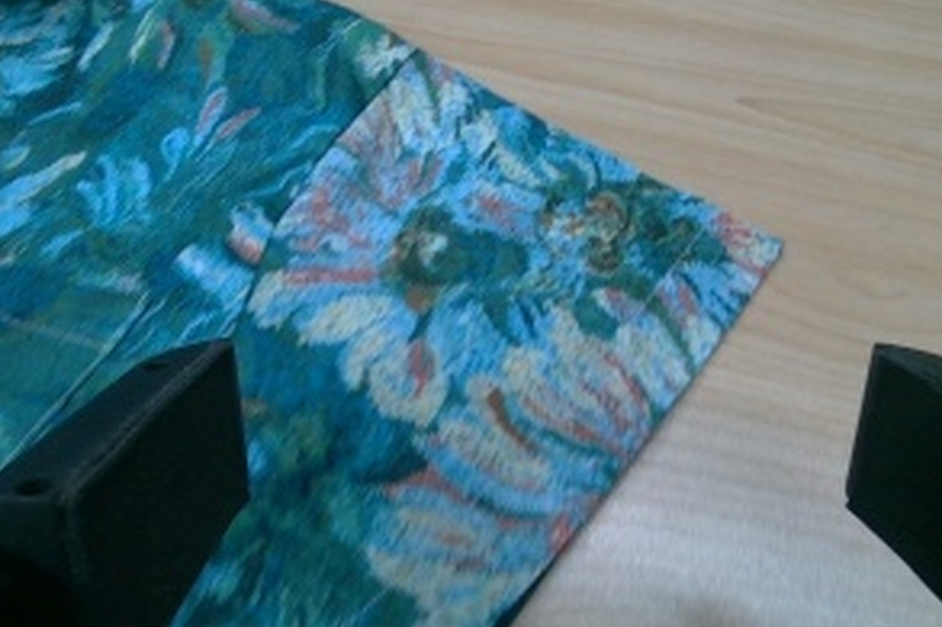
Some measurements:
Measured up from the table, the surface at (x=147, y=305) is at 0 mm.
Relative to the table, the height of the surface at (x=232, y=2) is 17 mm.
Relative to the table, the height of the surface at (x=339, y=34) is 17 mm.
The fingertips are 33 mm off the table.
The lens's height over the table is 128 mm.
